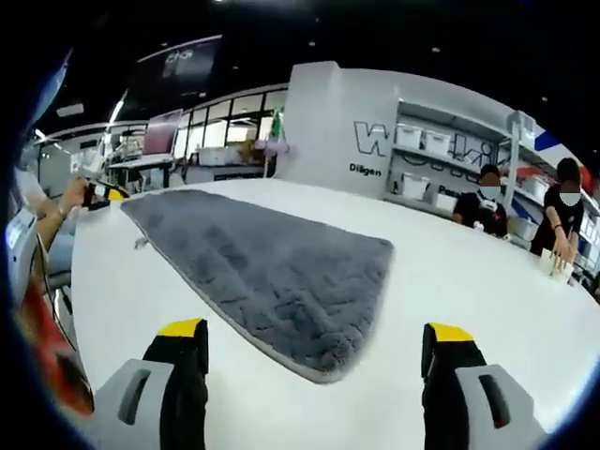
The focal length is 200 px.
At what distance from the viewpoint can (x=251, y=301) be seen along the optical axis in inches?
6.94

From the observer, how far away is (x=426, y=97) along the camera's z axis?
6.261ft

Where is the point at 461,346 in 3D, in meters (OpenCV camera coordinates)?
(0.074, 0.055, 0.064)

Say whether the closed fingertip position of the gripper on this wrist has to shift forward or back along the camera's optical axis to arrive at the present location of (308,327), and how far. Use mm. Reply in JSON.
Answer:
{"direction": "forward", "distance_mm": 27}

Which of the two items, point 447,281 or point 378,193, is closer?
point 447,281

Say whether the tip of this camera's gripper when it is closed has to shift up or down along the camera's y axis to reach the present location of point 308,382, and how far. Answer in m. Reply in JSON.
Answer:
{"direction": "down", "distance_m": 0.049}

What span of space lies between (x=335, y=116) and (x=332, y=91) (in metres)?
0.424

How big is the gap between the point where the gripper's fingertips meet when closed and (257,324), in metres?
0.064

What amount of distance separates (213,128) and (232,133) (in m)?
0.803

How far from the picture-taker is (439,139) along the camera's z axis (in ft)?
5.165

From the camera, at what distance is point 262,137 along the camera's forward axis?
12.286 ft

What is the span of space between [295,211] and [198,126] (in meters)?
5.896

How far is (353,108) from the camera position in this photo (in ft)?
7.846

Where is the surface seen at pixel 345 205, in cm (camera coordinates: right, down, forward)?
(13.0, -10.6, 72.9)

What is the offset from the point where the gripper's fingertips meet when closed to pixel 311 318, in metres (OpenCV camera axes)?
(-0.010, 0.019, 0.038)

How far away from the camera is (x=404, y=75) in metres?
1.924

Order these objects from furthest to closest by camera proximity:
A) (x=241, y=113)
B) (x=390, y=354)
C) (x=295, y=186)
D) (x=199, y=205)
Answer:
(x=241, y=113) > (x=295, y=186) > (x=199, y=205) > (x=390, y=354)

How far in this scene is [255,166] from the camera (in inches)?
108.08

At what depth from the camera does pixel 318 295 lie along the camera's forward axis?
0.198 m

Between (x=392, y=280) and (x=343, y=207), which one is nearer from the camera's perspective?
(x=392, y=280)

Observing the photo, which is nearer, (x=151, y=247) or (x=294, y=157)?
(x=151, y=247)

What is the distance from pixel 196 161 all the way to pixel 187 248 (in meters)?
2.659

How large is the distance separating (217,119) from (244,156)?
102.88 inches

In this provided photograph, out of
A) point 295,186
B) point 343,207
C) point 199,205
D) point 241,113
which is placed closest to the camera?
point 199,205

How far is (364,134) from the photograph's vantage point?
2469mm

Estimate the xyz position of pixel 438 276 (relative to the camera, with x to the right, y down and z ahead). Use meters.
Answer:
(0.216, 0.071, 0.283)

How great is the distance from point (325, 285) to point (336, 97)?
3.016 m
